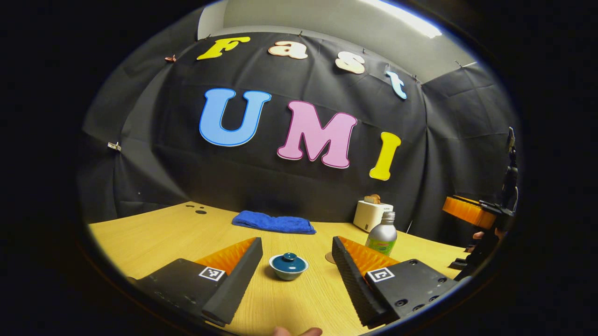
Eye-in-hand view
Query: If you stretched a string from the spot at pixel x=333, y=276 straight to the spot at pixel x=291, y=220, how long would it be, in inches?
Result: Around 18.1 inches, point to point.
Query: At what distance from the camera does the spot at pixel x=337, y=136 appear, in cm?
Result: 75.4 centimeters from the camera.
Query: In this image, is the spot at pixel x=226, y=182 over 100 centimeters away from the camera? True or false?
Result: false
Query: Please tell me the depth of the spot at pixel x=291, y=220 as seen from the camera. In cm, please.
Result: 70.7 centimeters, roughly.
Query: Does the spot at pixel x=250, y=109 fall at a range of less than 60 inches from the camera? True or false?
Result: true
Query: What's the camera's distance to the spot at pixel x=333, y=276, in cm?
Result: It's roughly 26.5 centimeters from the lens.
